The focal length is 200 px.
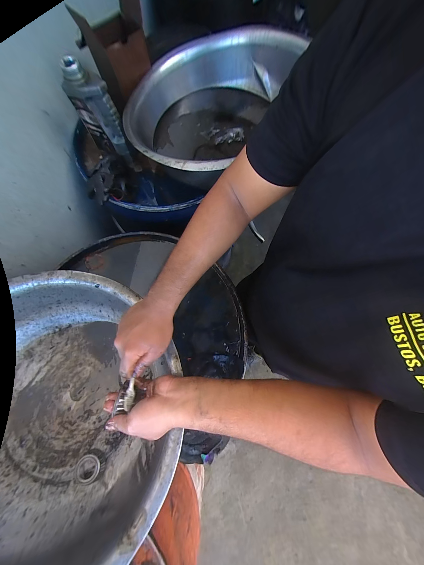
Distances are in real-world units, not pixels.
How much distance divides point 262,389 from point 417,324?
193 mm

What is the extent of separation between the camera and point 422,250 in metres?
0.144

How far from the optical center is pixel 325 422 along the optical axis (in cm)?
24.5

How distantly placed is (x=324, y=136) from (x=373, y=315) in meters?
0.173

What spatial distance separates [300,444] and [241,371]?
0.727ft

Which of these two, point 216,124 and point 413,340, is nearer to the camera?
point 413,340

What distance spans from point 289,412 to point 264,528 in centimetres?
142.5

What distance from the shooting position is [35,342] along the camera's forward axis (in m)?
0.505

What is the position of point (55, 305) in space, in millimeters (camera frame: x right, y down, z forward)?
(-379, 56, 494)

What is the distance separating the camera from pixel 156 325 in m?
0.328

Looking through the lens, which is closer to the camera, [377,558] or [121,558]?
[121,558]

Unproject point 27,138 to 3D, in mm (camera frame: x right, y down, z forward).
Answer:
(-495, -387, 546)

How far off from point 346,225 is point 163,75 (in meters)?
0.773

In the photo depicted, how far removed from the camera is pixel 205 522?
1102 millimetres

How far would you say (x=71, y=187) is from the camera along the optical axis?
2.354ft

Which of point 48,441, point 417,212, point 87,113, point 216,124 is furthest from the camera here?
point 216,124

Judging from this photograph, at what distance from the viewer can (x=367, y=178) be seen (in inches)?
6.60

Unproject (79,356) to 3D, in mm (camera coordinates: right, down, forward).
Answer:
(-328, 184, 505)

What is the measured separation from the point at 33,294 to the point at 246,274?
4.028 feet

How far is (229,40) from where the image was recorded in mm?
618

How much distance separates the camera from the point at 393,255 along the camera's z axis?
0.159m

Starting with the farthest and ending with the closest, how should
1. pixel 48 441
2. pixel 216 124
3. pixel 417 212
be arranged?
pixel 216 124 > pixel 48 441 > pixel 417 212

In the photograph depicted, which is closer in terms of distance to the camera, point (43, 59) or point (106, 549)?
point (106, 549)
